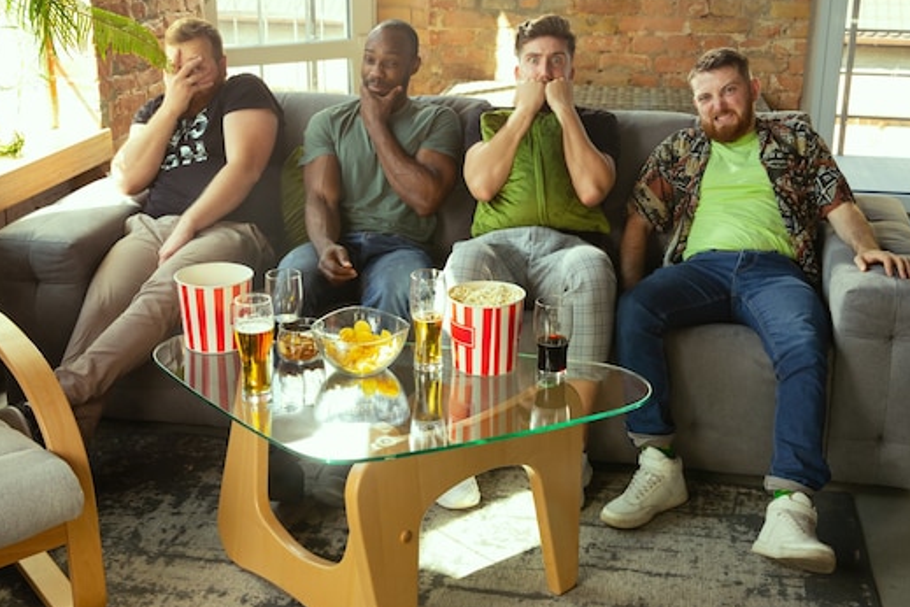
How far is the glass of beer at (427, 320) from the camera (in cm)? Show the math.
Endpoints: (427, 268), (427, 372)
Real size ≈ 20.2 cm
Size in the image = 372 - 268 = 104 px
Focal length ≈ 1150 px
Distance from the camera = focal length · real size / size in the image = 1150 · 20.2 / 104 = 223.4 cm
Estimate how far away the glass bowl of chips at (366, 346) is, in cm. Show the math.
Endpoints: (312, 330), (409, 330)
Real size ≈ 18.9 cm
Size in the image = 409 - 312 = 97 px
Distance from the camera = focal length · real size / size in the image = 1150 · 18.9 / 97 = 224.1 cm
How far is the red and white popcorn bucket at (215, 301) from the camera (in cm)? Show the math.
Endpoints: (212, 261), (212, 354)
Real size ≈ 18.8 cm
Size in the image = 354 - 261 = 93 px
Distance from the camera = focal length · real size / size in the image = 1150 · 18.8 / 93 = 232.5 cm
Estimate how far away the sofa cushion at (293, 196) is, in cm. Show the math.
Endpoints: (291, 152), (296, 246)
Real size ≈ 27.0 cm
Size in the image = √((296 - 291)² + (246 - 152)²) = 94 px
Distance from the camera = focal length · real size / size in the image = 1150 · 27.0 / 94 = 330.3 cm
